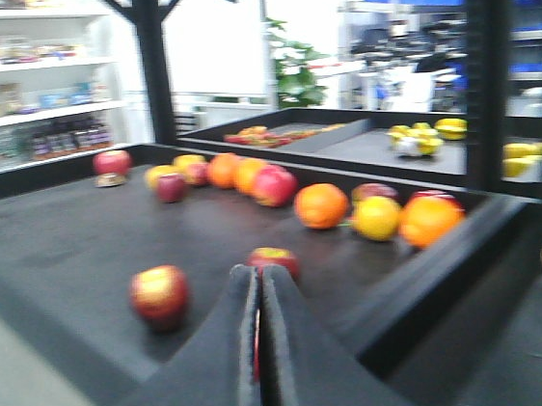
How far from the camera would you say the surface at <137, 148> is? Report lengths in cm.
around 157 centimeters
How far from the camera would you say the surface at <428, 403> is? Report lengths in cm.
around 49 centimeters
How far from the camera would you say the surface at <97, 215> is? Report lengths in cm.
around 112 centimeters
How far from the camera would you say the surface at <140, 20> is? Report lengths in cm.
around 147 centimeters
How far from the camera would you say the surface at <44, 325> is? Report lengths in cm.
around 59 centimeters
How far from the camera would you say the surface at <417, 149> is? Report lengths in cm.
around 144 centimeters
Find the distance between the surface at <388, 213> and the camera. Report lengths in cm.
around 85 centimeters
